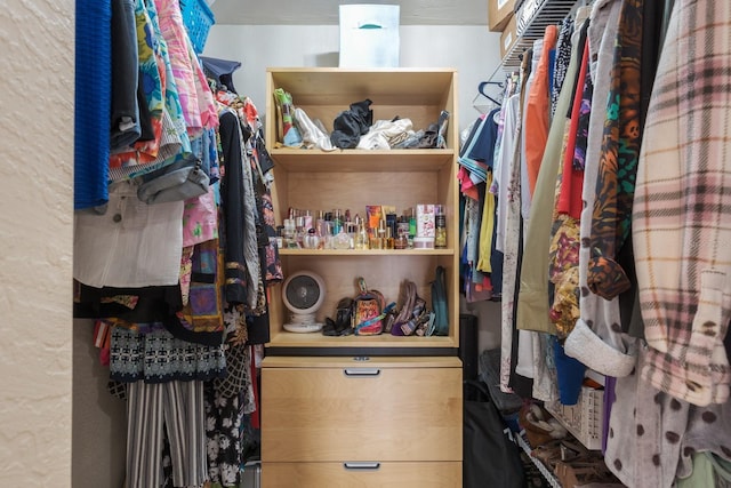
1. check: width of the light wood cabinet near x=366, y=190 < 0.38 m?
no
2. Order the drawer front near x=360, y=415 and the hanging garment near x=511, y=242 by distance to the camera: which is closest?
the hanging garment
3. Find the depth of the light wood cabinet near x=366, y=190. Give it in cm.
268.0 cm
